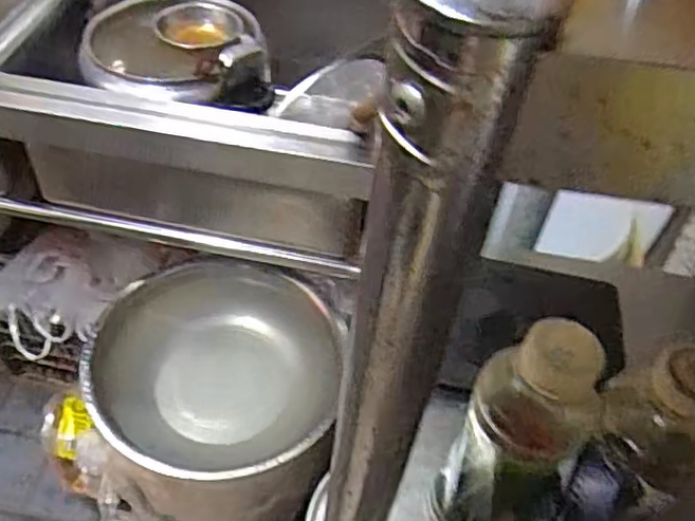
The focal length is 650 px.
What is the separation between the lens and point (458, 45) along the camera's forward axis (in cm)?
14.1

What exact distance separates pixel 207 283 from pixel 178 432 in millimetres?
247

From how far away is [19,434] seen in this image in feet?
4.366

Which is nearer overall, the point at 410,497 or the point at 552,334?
the point at 552,334

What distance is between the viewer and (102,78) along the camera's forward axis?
0.884m

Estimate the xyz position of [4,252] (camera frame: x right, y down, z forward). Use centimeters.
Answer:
(-70.5, -1.7, 129.5)

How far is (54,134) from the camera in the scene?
0.803 m

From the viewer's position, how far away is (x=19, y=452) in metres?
1.307

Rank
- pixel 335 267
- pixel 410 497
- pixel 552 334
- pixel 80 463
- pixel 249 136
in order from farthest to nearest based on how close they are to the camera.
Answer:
pixel 80 463 > pixel 335 267 > pixel 249 136 > pixel 410 497 > pixel 552 334

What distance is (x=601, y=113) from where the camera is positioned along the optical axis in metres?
0.151

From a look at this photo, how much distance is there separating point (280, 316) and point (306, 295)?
5.4 cm

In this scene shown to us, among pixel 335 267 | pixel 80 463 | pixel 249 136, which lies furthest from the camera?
pixel 80 463

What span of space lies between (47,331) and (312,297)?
19.86 inches

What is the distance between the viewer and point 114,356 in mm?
979

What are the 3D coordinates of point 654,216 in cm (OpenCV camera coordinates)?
(43.6, -6.3, 95.4)

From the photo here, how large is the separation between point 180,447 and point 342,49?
2.416 feet

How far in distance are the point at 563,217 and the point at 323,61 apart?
1.690 feet

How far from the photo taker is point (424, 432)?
0.548m

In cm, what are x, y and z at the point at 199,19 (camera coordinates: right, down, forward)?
(-23.7, -38.3, 103.0)

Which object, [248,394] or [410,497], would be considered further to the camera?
[248,394]

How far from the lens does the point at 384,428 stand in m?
0.266

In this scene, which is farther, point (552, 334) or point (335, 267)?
point (335, 267)

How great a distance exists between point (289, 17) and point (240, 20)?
5.58 inches
